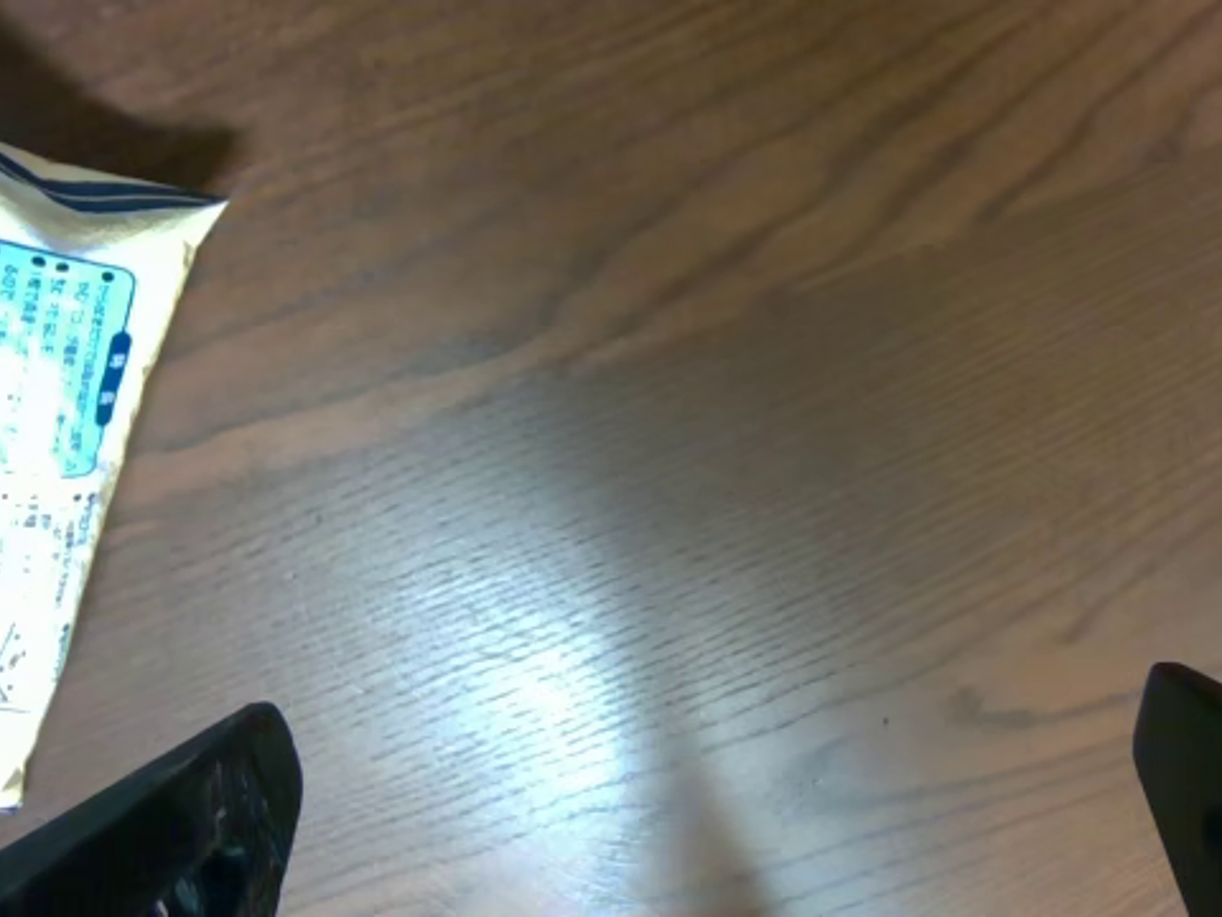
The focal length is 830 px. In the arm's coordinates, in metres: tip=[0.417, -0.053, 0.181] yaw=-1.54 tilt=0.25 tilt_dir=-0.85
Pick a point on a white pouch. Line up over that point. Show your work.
White pouch: pixel (42, 250)
Where the gripper would land: (587, 411)
Offset right in the image ≈ -0.131 m
Offset up in the image ≈ 0.053 m
Image right, in the arm's axes = (cos(yaw), sin(yaw)) = (cos(-1.54), sin(-1.54)) = (0.031, -1.000)
Image up, in the arm's axes = (-sin(yaw), cos(yaw)) = (1.000, 0.031)
Move = offset right × image right + offset up × image up = -0.131 × (0.031, -1.000) + 0.053 × (1.000, 0.031) = (0.049, 0.133) m
Goal = tip + move = (0.417, -0.053) + (0.049, 0.133) = (0.466, 0.080) m
Distance to move = √(0.049² + 0.133²) = 0.142 m
Lined up already (within 0.02 m)? 0.142 ≥ 0.02, so no
